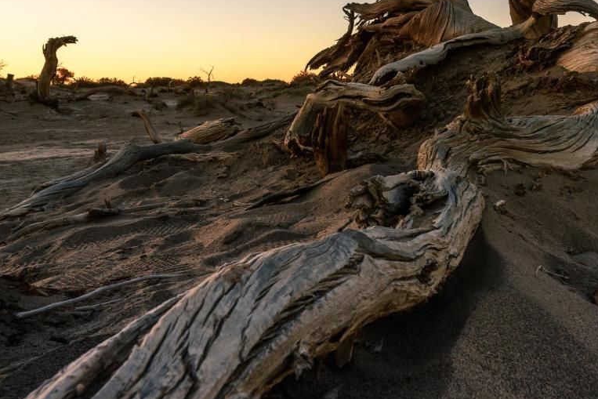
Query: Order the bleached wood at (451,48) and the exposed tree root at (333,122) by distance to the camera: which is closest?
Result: the exposed tree root
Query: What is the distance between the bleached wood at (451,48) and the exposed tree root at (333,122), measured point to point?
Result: 112.4 centimetres
